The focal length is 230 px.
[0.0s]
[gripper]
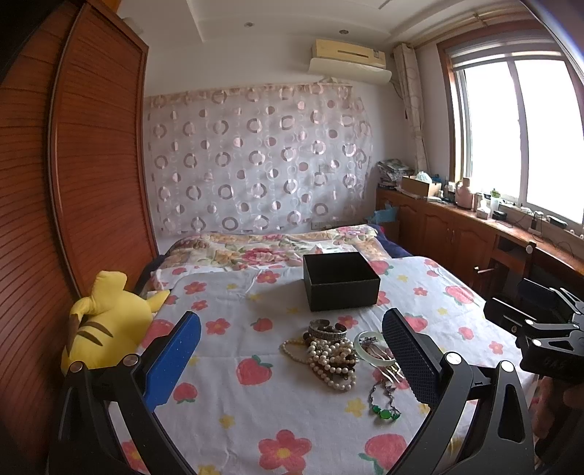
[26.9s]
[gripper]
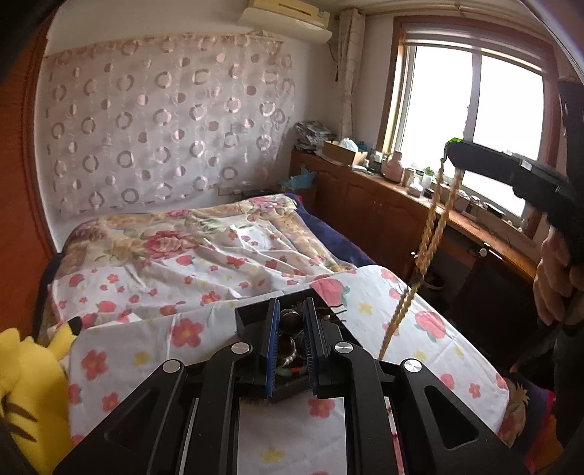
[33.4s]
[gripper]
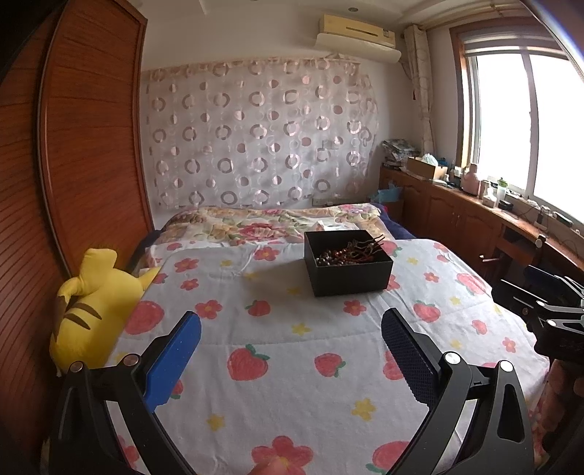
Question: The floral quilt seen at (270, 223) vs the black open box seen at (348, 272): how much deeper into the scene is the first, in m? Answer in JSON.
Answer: {"result_m": 1.01}

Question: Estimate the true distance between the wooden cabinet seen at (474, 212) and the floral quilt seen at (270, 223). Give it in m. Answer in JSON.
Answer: {"result_m": 1.35}

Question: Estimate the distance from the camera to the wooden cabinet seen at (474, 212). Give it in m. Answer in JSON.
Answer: {"result_m": 1.10}

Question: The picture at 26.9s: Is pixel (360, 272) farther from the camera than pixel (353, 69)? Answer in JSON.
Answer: {"result": false}

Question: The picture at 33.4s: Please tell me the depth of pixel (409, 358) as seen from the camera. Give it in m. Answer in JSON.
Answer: {"result_m": 0.08}

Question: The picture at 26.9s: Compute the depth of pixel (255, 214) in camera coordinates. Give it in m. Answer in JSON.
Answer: {"result_m": 1.28}

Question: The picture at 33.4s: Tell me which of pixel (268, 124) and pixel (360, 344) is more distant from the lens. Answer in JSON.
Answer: {"result": "pixel (268, 124)"}

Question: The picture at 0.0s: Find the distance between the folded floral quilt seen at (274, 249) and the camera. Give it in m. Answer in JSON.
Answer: {"result_m": 1.38}

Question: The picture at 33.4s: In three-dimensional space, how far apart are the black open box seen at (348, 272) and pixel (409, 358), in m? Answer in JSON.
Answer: {"result_m": 0.26}

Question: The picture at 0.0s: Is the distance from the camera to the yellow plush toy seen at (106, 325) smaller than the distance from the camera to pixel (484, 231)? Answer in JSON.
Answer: {"result": true}

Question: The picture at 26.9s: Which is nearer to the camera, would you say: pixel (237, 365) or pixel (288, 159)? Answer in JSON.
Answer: {"result": "pixel (237, 365)"}

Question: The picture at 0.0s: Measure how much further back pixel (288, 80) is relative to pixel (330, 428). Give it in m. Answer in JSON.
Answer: {"result_m": 1.58}

